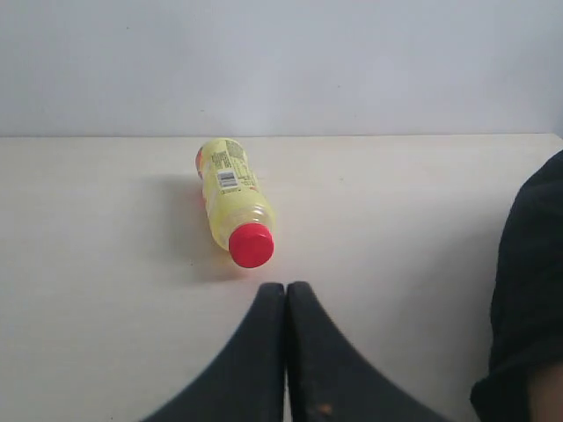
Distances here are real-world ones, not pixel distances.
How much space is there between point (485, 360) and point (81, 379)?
0.303 meters

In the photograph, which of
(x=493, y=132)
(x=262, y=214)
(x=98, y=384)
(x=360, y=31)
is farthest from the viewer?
(x=493, y=132)

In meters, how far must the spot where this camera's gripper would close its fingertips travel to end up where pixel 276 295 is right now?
0.016

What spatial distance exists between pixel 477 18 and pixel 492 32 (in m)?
0.033

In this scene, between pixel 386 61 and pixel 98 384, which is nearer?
pixel 98 384

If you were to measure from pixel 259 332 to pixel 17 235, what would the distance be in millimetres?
465

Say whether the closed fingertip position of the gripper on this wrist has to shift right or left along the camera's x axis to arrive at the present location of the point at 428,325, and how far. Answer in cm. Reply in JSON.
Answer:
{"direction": "right", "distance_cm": 12.2}

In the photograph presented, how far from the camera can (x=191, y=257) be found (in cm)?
43.6

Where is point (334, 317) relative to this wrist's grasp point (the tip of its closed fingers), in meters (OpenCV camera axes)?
(0.045, 0.072, 0.251)

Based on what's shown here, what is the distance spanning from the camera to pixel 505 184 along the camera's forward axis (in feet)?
1.861

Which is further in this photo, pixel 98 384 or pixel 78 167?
pixel 78 167

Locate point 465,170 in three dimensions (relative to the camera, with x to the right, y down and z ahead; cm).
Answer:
(25.5, -3.3, 59.9)

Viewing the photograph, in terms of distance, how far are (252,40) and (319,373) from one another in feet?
1.882

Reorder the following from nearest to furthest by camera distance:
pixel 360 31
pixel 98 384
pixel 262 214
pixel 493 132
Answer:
pixel 98 384 → pixel 262 214 → pixel 360 31 → pixel 493 132

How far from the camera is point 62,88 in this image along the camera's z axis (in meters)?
0.630

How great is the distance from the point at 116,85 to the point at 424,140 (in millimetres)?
470

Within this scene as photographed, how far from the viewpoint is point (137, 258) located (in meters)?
0.433

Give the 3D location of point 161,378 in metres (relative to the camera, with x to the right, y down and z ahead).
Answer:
(-0.087, 0.135, 0.320)

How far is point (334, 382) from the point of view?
7.1 cm

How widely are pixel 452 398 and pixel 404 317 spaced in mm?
75

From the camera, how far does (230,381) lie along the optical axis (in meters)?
0.072

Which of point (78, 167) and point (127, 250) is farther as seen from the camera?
point (78, 167)

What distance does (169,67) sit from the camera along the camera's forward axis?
614 millimetres

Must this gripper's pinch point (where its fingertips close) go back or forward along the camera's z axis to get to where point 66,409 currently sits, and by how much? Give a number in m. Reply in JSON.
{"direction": "forward", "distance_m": 0.178}

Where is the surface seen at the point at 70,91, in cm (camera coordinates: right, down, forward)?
(-30.3, -14.8, 63.4)

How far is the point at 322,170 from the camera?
0.594 meters

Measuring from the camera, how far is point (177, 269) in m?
0.420
